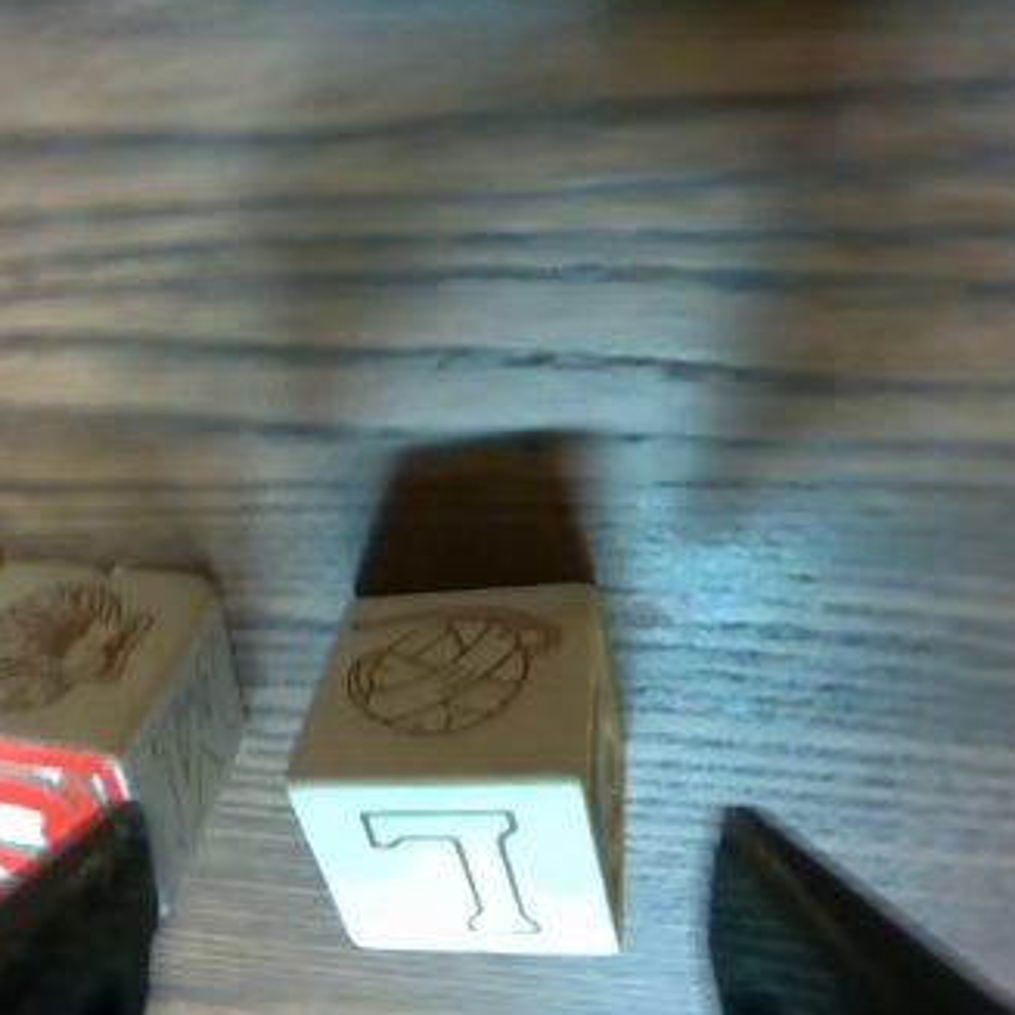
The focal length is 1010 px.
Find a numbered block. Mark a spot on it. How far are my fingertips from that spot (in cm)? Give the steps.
Where the fingertips would meet: pixel (426, 859), depth ~ 9.5 cm
Numbered block: pixel (454, 777), depth ~ 9.6 cm
Ahead = object depth - fingertip depth = 9.6 - 9.5 = 0.1 cm
Right of the fingertips ~ 0.3 cm
Down from the fingertips ~ -0.7 cm
Straight-line distance = sqrt(ahead**2 + right**2 + down**2) = sqrt(0.1**2 + 0.3**2 + (-0.7)**2) = 0.8 cm
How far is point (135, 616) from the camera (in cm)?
12.1
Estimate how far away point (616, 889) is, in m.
0.108
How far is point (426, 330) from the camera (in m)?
0.103
